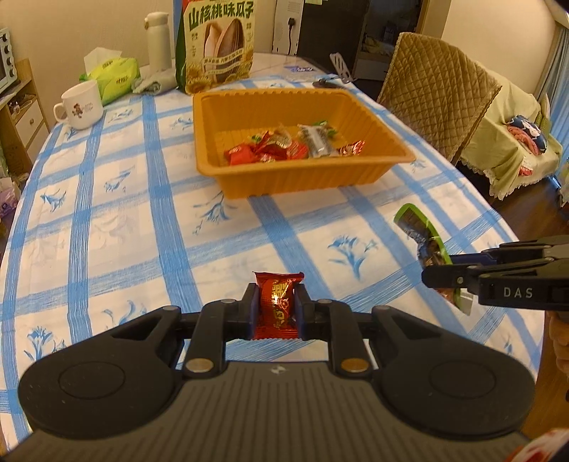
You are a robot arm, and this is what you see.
Looking through the camera, the green tissue pack seen at (113, 76) is about 18.2in away.
Looking through the camera, the orange tray seen at (284, 179) is about 11.9in away.
Looking through the camera, the small red candy packet seen at (276, 303) is about 5.4in away.
Looking through the camera, the large sunflower seed bag seen at (217, 42) is about 18.1in away.
Looking through the camera, the quilted chair seen at (437, 95) is about 28.8in away.
Looking through the camera, point (397, 207) is about 13.4in away.
In the real scene, the green tissue pack seen at (113, 76) and the white mug seen at (80, 105) are separated by 5.8in, point to point.
The white flask seen at (158, 41) has a depth from the camera of 21.2in.
